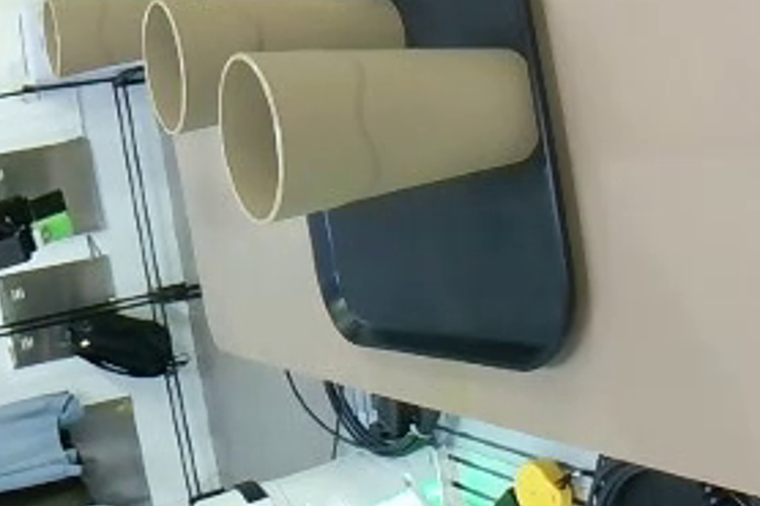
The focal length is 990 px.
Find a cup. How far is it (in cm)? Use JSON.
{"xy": [329, 129], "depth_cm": 45.8}
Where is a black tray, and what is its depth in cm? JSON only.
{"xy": [452, 272], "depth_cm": 64.7}
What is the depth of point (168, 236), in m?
4.47
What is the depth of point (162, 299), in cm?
444.6
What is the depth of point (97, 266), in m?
4.36
